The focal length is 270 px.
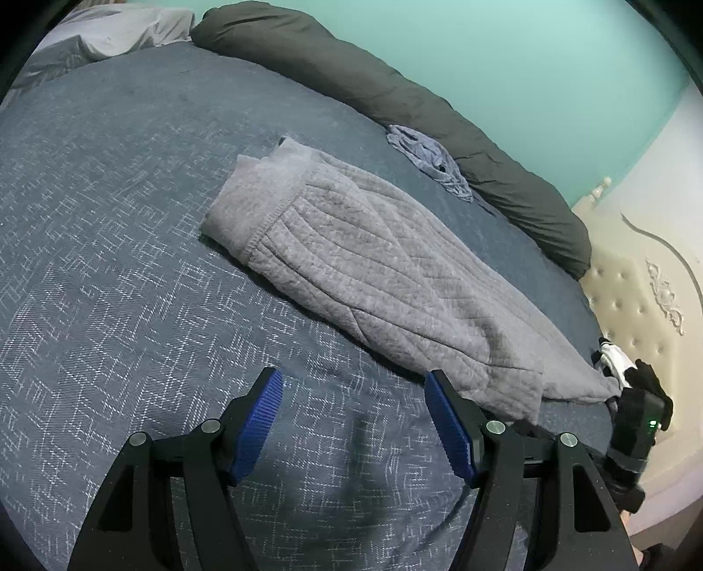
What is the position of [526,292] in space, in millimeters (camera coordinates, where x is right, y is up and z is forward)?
(411, 15, 535)

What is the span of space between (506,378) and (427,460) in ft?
0.351

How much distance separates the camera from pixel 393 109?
0.623 meters

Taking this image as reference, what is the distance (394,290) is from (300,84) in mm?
712

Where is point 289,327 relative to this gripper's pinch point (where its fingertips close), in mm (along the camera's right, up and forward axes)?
(-43, 15, 52)

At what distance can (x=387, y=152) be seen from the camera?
0.538 metres

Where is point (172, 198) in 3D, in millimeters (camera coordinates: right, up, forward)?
(-151, 84, 177)

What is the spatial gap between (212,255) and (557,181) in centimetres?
153.6

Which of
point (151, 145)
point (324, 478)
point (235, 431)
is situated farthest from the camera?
point (151, 145)

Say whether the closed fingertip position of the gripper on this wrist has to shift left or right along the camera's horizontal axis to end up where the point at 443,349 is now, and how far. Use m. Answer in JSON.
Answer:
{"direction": "right", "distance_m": 0.075}

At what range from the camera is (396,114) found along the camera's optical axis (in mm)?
632

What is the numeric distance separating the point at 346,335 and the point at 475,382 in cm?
12.4

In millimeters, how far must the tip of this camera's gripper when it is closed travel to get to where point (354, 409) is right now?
64

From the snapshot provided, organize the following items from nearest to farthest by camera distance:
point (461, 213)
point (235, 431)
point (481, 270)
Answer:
point (235, 431)
point (481, 270)
point (461, 213)

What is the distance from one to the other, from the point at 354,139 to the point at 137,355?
0.528 meters

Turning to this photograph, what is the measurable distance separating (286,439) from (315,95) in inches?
29.43

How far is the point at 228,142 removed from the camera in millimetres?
262

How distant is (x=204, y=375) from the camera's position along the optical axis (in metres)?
0.134

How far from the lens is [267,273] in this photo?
0.580ft

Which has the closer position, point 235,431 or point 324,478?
point 235,431

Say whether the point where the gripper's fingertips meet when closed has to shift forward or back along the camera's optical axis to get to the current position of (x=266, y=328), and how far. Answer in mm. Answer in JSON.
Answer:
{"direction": "forward", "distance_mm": 44}

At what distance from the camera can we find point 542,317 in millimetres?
430

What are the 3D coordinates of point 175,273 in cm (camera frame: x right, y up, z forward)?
(-11.8, 1.7, 15.2)

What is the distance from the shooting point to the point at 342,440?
16.1 centimetres

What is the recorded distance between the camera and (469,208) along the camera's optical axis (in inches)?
25.16

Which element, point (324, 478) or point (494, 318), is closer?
point (324, 478)

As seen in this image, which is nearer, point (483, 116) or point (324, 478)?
point (324, 478)
